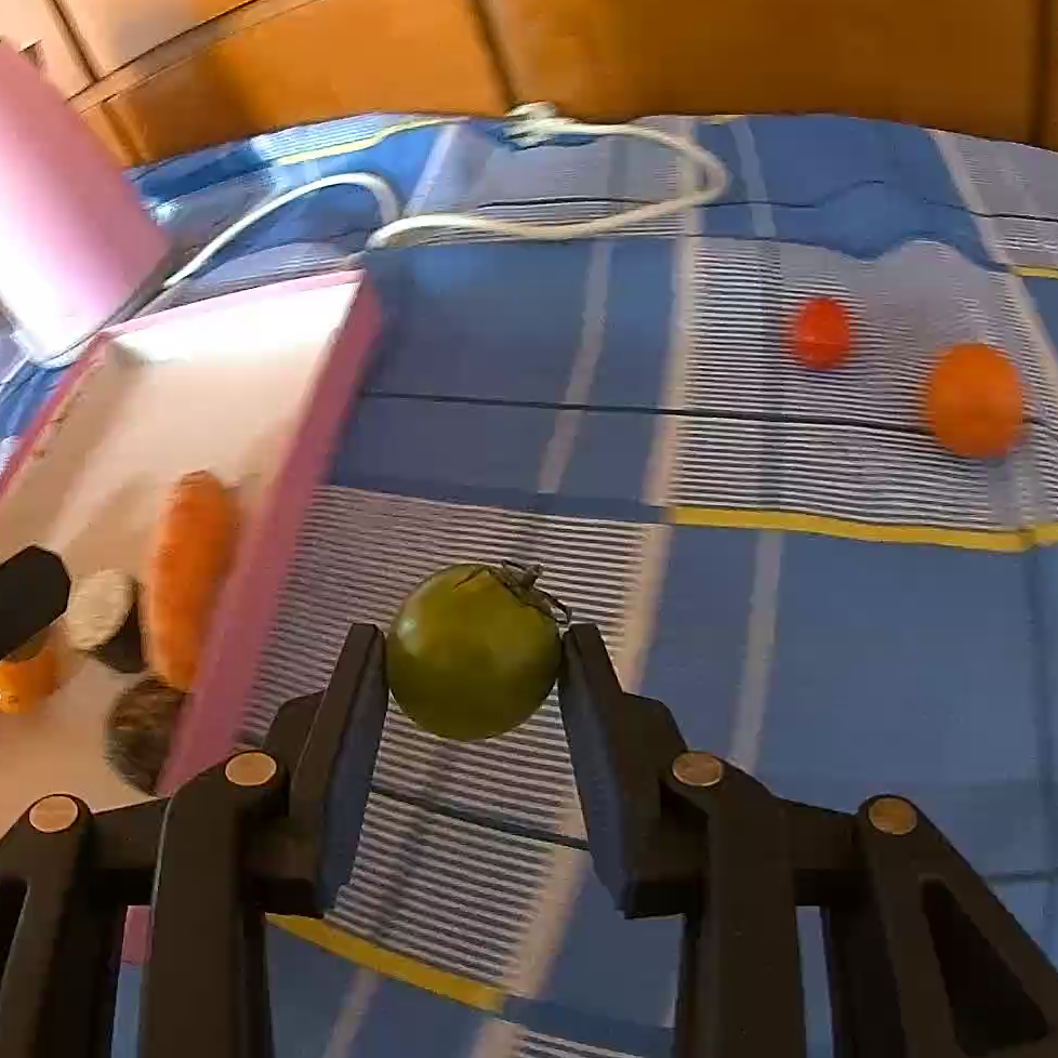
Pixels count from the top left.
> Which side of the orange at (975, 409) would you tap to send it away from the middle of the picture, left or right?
Left
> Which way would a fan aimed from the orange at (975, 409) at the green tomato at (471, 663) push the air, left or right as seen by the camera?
Left
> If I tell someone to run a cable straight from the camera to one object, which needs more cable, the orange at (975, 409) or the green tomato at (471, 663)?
The orange
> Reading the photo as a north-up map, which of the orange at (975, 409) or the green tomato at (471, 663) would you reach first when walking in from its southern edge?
The green tomato
